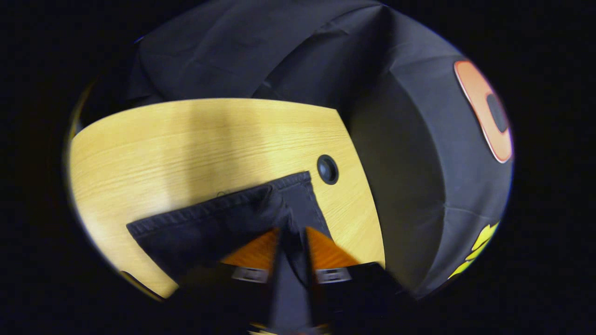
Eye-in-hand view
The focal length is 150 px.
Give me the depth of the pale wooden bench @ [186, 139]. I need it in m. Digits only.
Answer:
0.145
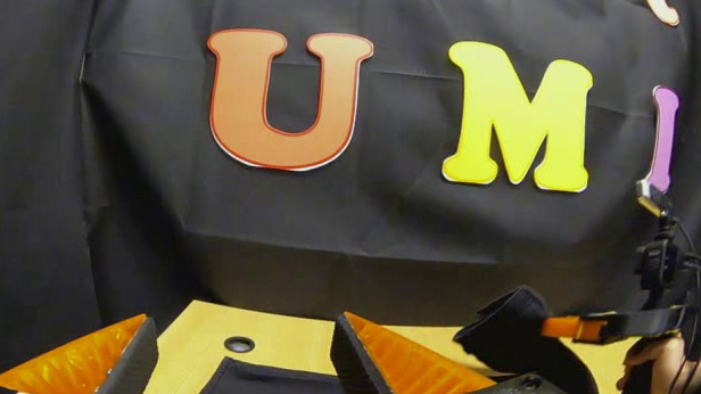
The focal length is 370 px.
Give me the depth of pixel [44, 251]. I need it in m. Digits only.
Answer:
0.503
